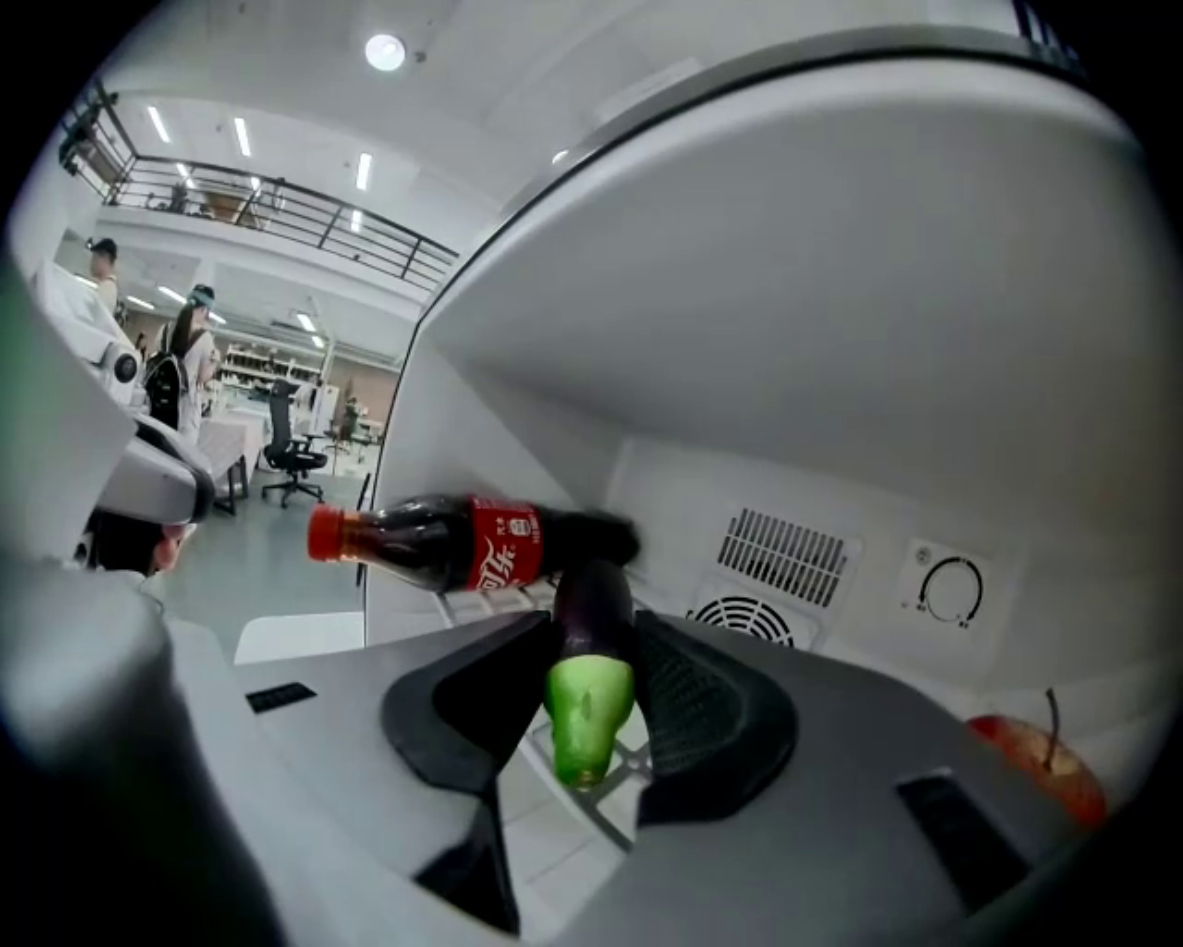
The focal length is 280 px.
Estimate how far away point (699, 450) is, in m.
0.22
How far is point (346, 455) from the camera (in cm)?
332.1
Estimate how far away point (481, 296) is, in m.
0.09
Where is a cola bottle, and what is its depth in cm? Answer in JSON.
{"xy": [463, 544], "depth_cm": 14.0}
